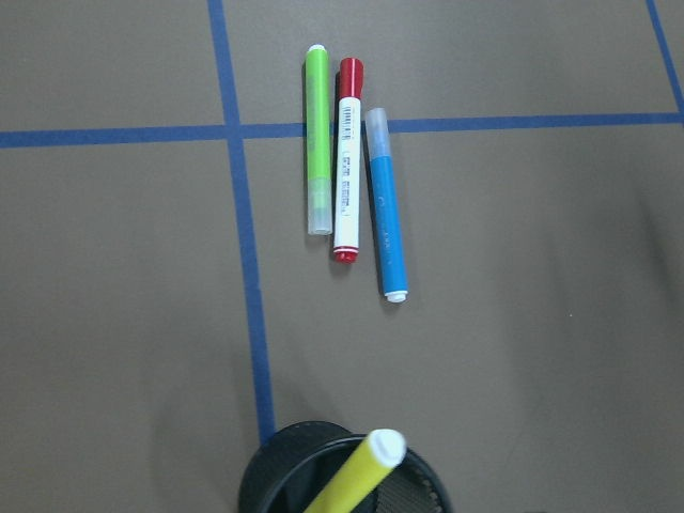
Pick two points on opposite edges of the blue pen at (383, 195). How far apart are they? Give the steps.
Physical span: about 13.4 cm
Endpoints: (373, 109), (397, 301)
Apparent span = sqrt((397 - 373)^2 + (301 - 109)^2) = 193 px
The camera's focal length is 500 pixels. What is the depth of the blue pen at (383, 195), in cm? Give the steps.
Depth = focal length * physical span / apparent span = 500 * 13.4 / 193 = 34.7 cm
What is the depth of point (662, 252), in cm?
39.8
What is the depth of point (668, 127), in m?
0.429
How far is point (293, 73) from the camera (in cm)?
34.6
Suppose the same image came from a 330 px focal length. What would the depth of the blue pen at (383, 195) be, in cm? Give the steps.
Depth = focal length * physical span / apparent span = 330 * 13.4 / 193 = 22.9 cm
